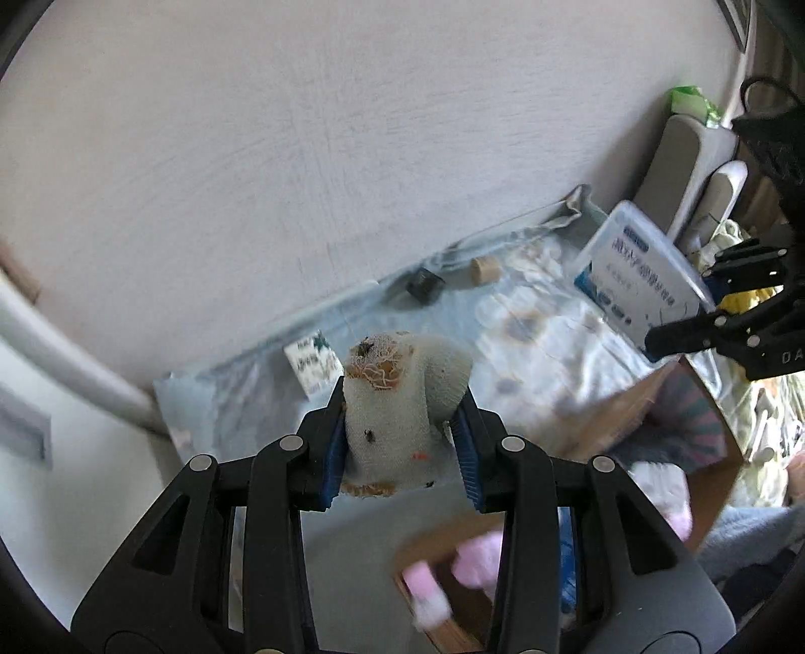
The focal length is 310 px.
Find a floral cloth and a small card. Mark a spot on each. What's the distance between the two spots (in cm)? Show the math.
Floral cloth: pixel (529, 352), depth ≈ 35.2 cm
Small card: pixel (312, 362), depth ≈ 32.8 cm
Difference in the image plane ≈ 25.2 cm
Depth difference = 35.2 - 32.8 = 2.4 cm
Total distance = √(difference in the image plane² + depth difference²) = √(25.2² + 2.4²) = 25.3 cm
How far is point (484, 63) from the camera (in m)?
0.21
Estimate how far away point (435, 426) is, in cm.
9.9
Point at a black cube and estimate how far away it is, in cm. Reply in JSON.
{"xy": [425, 284], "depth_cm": 38.8}
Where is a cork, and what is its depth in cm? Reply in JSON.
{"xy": [486, 269], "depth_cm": 39.9}
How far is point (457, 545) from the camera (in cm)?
20.3
